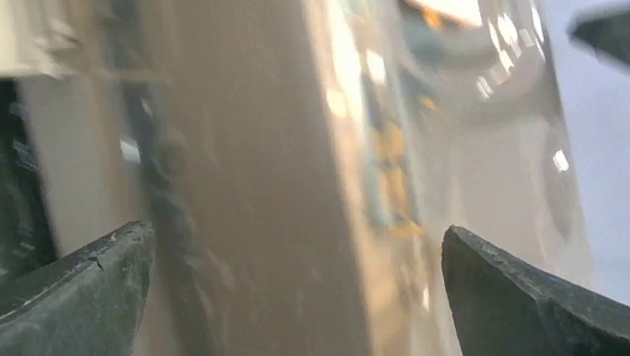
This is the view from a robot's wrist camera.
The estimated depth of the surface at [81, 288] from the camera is 4.0 inches.
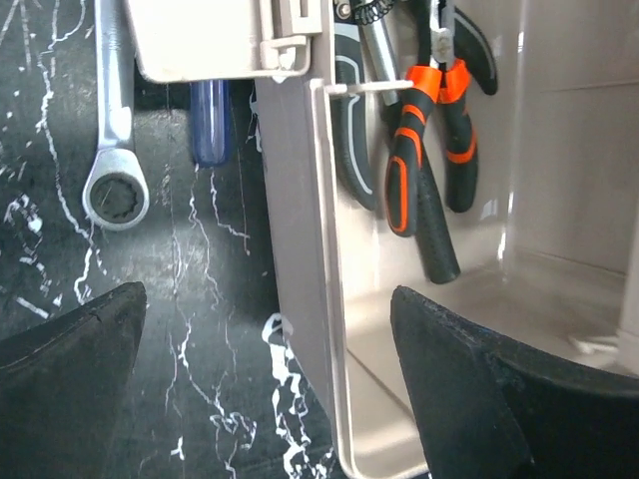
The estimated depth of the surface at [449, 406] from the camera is 4.0 inches.
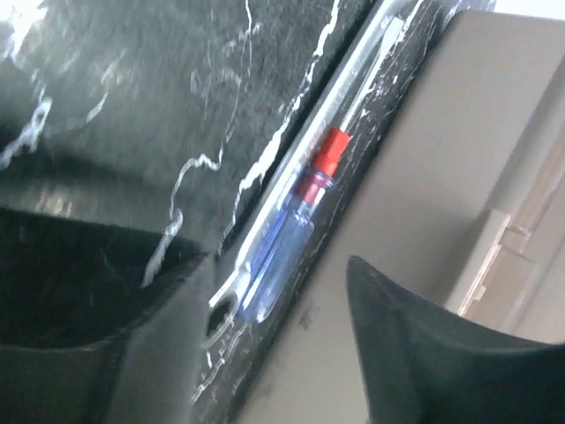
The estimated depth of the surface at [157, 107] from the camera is 3.8 inches.
